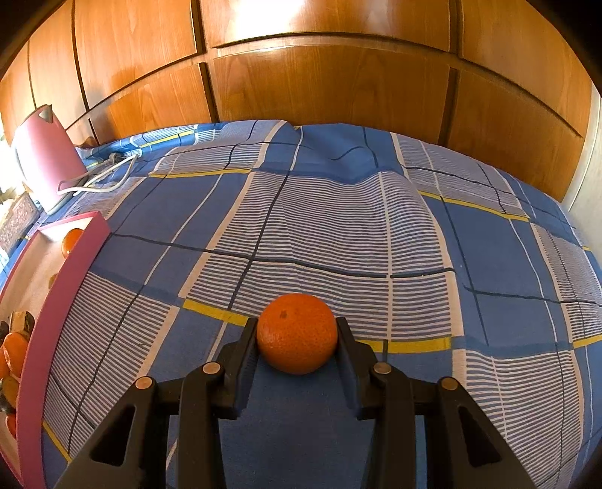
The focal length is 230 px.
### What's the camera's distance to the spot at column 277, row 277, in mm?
149 millimetres

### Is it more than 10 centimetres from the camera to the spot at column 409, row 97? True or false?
True

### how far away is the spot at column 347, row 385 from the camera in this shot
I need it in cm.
7.7 centimetres

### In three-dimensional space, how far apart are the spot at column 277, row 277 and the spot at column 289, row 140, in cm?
18.5 centimetres

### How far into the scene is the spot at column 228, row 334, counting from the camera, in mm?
124 millimetres

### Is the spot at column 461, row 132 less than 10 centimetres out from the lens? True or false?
False

